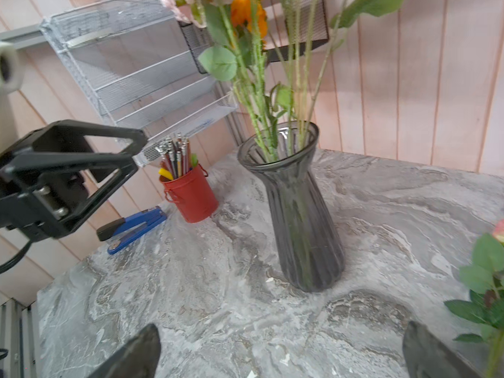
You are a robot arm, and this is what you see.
Relative to the TCP, is the vase at column 311, row 253 off to the right? Answer: yep
Depth to the vase at column 311, row 253, please. Answer: 337 mm
